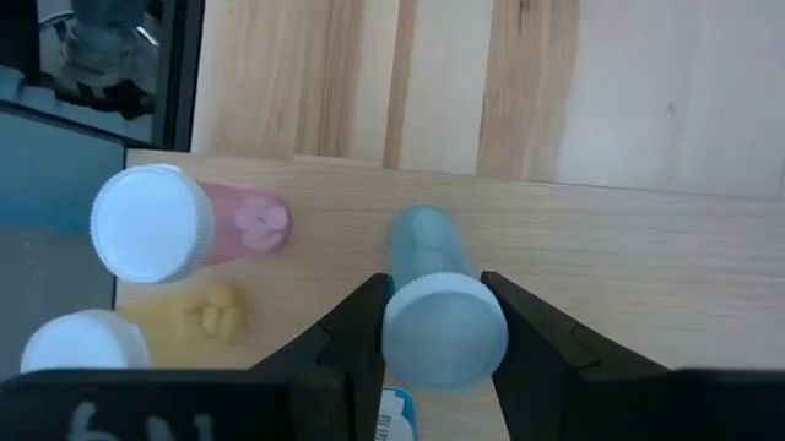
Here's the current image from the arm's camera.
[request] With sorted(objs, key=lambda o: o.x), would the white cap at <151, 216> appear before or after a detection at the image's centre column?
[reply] before
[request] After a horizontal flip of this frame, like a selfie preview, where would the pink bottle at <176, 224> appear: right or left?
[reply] right
